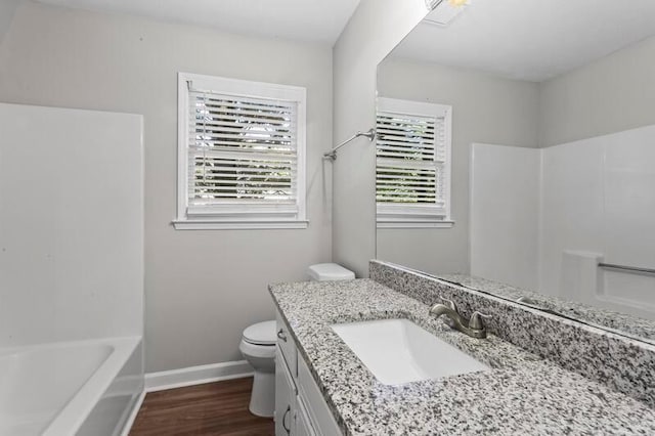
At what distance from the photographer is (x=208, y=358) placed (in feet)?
7.48

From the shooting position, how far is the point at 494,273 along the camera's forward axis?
42.0 inches

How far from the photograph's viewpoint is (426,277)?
1343 mm

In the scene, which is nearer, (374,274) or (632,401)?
(632,401)

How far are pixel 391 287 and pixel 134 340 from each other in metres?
1.67

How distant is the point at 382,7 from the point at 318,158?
108cm

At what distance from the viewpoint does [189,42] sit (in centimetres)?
222

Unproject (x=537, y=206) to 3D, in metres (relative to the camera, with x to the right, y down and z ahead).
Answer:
(0.61, -0.03, 0.92)

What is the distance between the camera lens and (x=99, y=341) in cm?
200

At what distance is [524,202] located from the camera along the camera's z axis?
3.16 feet

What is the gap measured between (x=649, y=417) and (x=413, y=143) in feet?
3.79

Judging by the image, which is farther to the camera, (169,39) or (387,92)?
(169,39)

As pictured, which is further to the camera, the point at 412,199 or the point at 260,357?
the point at 260,357

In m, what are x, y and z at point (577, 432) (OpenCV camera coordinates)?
(0.42, 0.36, 0.53)

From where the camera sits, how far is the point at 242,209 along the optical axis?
233cm

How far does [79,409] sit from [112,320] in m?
0.83

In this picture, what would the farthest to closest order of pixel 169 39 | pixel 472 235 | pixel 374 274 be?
pixel 169 39 > pixel 374 274 > pixel 472 235

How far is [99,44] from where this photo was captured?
207 cm

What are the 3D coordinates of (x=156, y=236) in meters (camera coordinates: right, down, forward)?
(-1.17, 0.13, 2.18)

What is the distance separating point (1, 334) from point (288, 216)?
1840mm

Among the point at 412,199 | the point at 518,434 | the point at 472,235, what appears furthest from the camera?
the point at 412,199

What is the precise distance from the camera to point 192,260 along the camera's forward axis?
2.25 metres

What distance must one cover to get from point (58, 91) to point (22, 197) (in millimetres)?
688
